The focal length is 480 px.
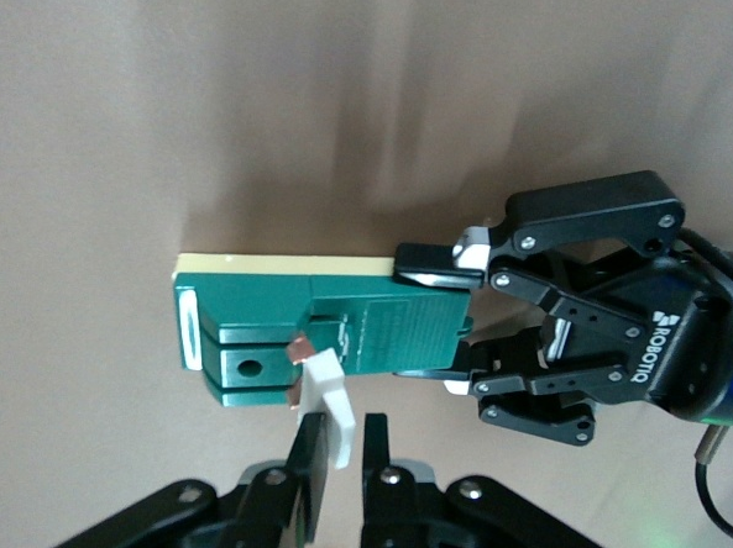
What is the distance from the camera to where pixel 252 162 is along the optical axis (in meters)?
0.18

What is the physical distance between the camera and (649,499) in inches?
14.57

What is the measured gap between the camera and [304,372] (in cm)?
16.3

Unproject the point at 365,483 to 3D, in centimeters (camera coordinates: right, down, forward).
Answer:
(0.0, 5.3, 12.2)

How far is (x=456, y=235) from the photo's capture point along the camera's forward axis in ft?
0.70

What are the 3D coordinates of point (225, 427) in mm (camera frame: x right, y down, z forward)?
(-74, 81, 254)

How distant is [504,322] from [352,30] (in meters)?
0.16

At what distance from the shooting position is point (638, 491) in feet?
1.18

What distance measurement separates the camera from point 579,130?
0.19m

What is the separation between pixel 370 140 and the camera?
0.18 m

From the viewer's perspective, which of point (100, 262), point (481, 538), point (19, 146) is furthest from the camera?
point (100, 262)

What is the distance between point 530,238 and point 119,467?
241mm

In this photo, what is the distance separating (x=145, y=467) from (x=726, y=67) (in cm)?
33.4

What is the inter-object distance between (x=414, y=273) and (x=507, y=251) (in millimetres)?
37

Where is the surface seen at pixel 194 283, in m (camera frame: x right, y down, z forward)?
(-0.064, 0.003, 0.180)

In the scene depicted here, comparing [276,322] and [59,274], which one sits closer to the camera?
[276,322]

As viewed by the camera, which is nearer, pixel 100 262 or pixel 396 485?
pixel 396 485

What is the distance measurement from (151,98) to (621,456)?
35.6 centimetres

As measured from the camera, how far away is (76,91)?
16.0cm

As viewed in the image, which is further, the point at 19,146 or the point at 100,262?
the point at 100,262

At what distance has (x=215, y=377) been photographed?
0.18 metres

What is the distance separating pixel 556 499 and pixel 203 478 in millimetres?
250

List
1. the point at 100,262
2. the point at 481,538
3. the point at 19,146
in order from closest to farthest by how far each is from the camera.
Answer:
the point at 481,538 → the point at 19,146 → the point at 100,262
